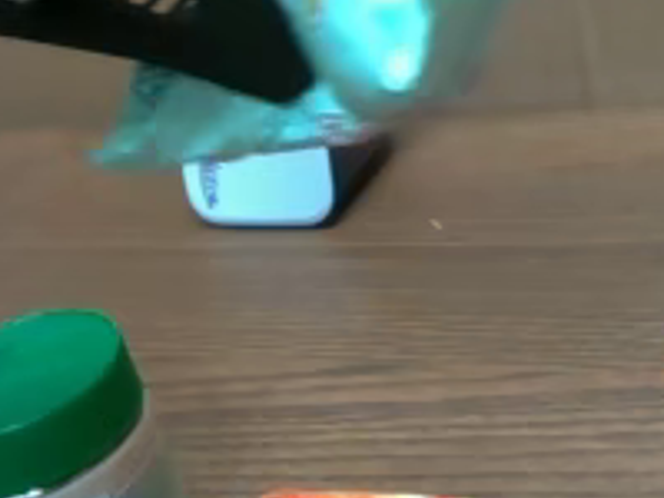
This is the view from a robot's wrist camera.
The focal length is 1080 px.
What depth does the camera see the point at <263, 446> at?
43.1 cm.

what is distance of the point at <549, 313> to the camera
45.8 cm.

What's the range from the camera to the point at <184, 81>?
24.7 cm.

